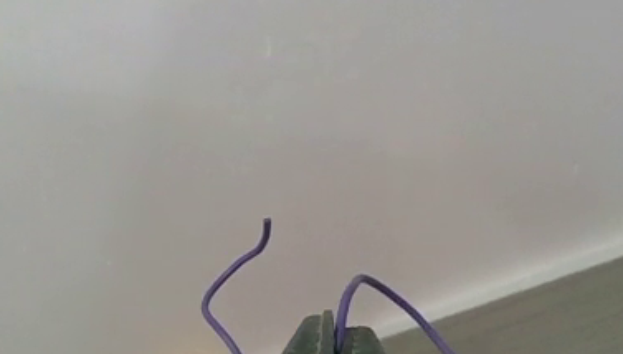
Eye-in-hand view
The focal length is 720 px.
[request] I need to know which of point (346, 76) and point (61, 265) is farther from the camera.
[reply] Point (61, 265) sits farther back.
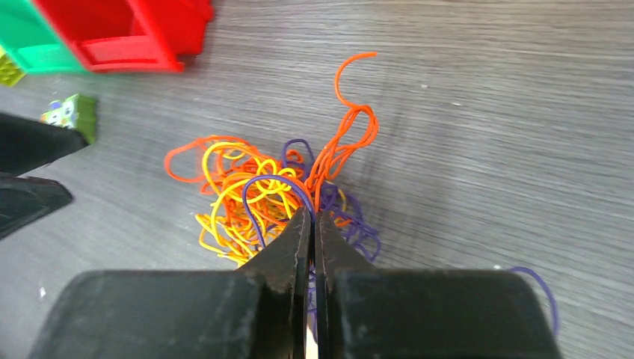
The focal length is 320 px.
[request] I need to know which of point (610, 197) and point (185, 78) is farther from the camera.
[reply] Point (185, 78) sits farther back.
